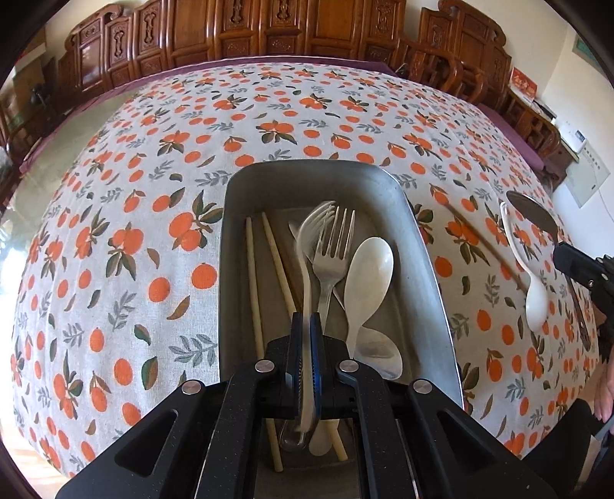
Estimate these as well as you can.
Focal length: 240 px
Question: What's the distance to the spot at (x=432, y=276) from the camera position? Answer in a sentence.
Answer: The spot at (x=432, y=276) sits 5.0 in from the camera.

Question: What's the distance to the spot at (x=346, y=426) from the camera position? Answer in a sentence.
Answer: The spot at (x=346, y=426) sits 5.1 in from the camera.

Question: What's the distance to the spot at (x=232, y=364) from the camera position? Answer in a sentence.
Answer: The spot at (x=232, y=364) sits 4.5 in from the camera.

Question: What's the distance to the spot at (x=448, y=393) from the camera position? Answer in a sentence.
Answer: The spot at (x=448, y=393) sits 4.1 in from the camera.

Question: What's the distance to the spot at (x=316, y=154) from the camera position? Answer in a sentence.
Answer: The spot at (x=316, y=154) sits 9.7 in from the camera.

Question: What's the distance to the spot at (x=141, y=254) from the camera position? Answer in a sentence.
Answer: The spot at (x=141, y=254) sits 6.8 in from the camera.

